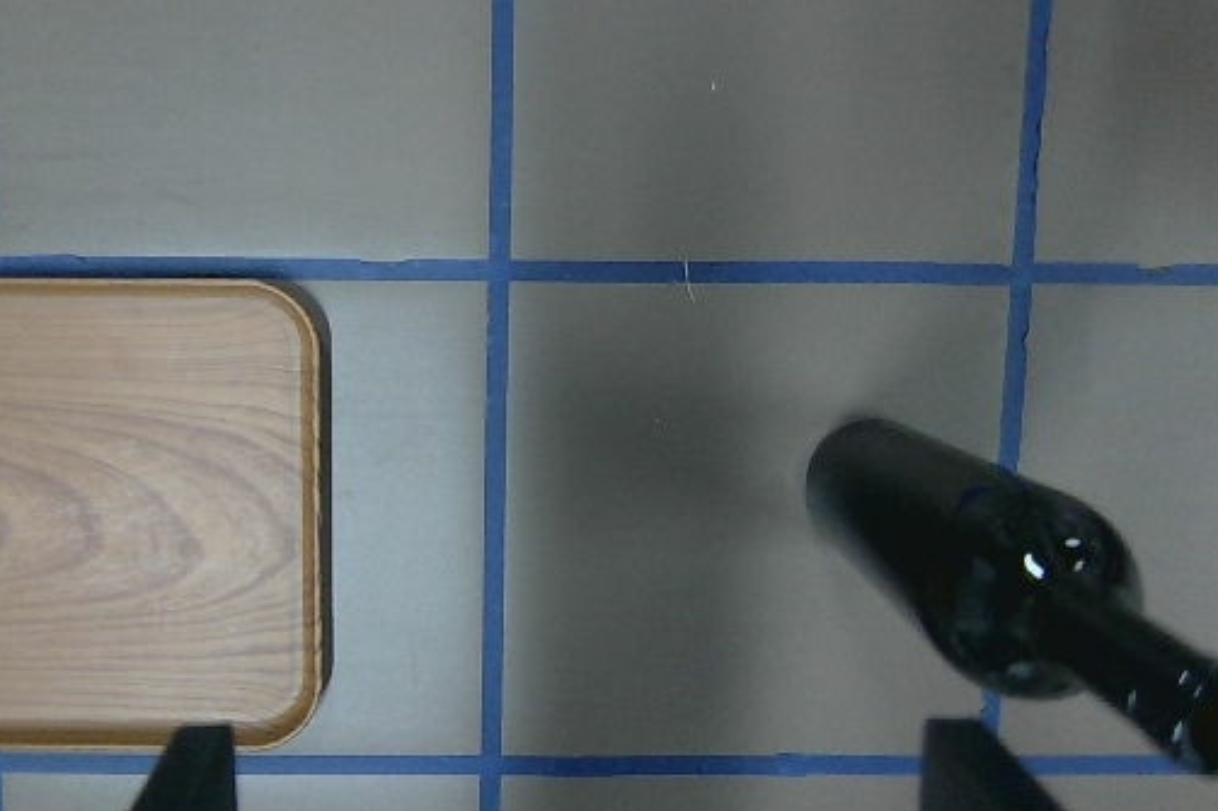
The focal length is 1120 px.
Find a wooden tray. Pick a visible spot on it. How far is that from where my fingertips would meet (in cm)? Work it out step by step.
Where the fingertips would meet: at (570, 747), depth ≈ 16.0 cm
Wooden tray: at (10, 512), depth ≈ 52.8 cm
Forward = object depth − fingertip depth = 52.8 − 16.0 = 36.8 cm
Right of the fingertips ≈ -23.7 cm
Down from the fingertips ≈ 2.3 cm
Distance = √(forward² + right² + down²) = √(36.8² + (-23.7)² + 2.3²) = 43.8 cm
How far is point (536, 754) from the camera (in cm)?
54.7
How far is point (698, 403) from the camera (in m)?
0.528
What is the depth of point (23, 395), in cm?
52.2
